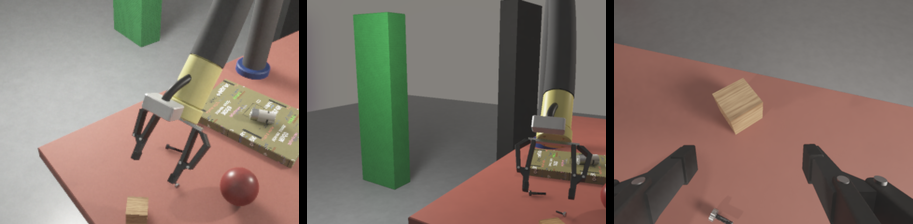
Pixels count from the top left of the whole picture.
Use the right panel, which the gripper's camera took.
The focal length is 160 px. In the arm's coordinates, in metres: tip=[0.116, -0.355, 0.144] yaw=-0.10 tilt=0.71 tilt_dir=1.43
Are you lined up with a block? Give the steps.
Block: pixel (739, 105)
Going straight down, the gripper lands at: (753, 169)
Error right in the picture ≈ -0.012 m
Error up in the picture ≈ 0.052 m
Picture right, in the arm's axes = (cos(yaw), sin(yaw)) = (cos(-0.10), sin(-0.10)) = (0.995, -0.100)
Picture up, in the arm's axes = (-sin(yaw), cos(yaw)) = (0.100, 0.995)
Move = error right · picture right + error up · picture up = -0.012 · (0.995, -0.100) + 0.052 · (0.100, 0.995) = (-0.007, 0.053) m
Target = tip + move = (0.116, -0.355) + (-0.007, 0.053) = (0.109, -0.302) m
Length of the move = √((-0.007)² + 0.053²) = 0.053 m
Lined up (within 0.02 m)? 0.053 ≥ 0.02, so no
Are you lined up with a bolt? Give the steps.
Bolt: pixel (719, 217)
Going straight down, the gripper lands at: (753, 169)
Error right in the picture ≈ -0.027 m
Error up in the picture ≈ -0.038 m
Picture right, in the arm's axes = (cos(yaw), sin(yaw)) = (cos(-0.10), sin(-0.10)) = (0.995, -0.100)
Picture up, in the arm's axes = (-sin(yaw), cos(yaw)) = (0.100, 0.995)
Move = error right · picture right + error up · picture up = -0.027 · (0.995, -0.100) + (-0.038) · (0.100, 0.995) = (-0.031, -0.035) m
Target = tip + move = (0.116, -0.355) + (-0.031, -0.035) = (0.085, -0.390) m
Length of the move = √((-0.031)² + (-0.035)²) = 0.047 m
Lined up (within 0.02 m)? 0.047 ≥ 0.02, so no
